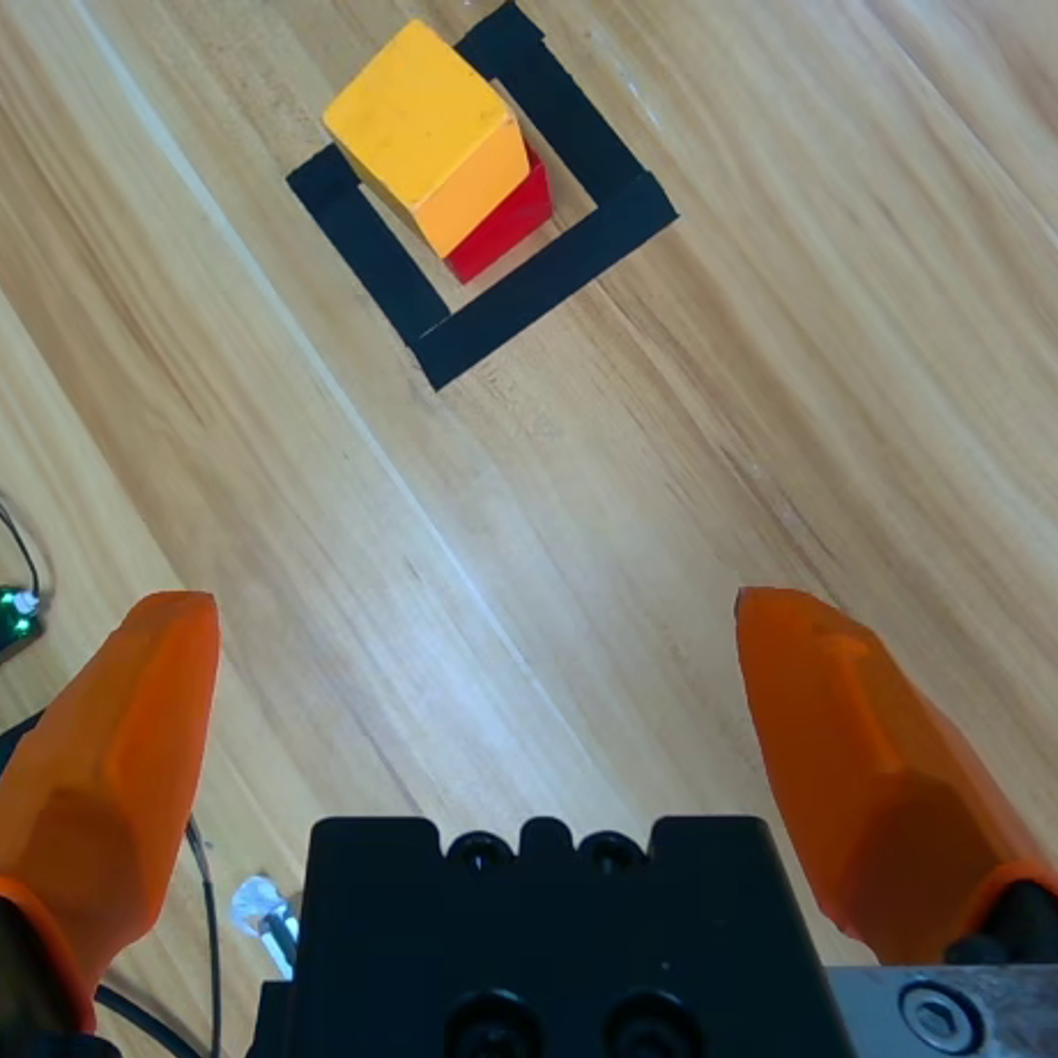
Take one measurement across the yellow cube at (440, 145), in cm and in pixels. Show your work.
Actual span ≈ 5.2 cm
Opposite edges: (365, 70), (498, 203)
Apparent span = √((498 − 365)² + (203 − 70)²) = 188 px
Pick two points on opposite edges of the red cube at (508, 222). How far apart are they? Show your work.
Actual span ≈ 4.6 cm
Opposite edges: (464, 281), (546, 173)
Apparent span = √((546 − 464)² + (281 − 173)²) = 136 px
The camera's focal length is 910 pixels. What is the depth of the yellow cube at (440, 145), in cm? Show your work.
Depth = focal length × actual span ÷ apparent span = 910 × 5.2 ÷ 188 = 25.2 cm
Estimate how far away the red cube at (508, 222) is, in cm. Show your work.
Depth = focal length × actual span ÷ apparent span = 910 × 4.6 ÷ 136 = 30.8 cm
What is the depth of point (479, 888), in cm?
7.6
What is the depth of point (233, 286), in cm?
33.8
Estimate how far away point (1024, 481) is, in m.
0.282
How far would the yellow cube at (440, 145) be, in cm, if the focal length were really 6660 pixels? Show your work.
Depth = focal length × actual span ÷ apparent span = 6660 × 5.2 ÷ 188 = 184.2 cm
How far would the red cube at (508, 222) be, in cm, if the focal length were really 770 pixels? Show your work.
Depth = focal length × actual span ÷ apparent span = 770 × 4.6 ÷ 136 = 26.0 cm
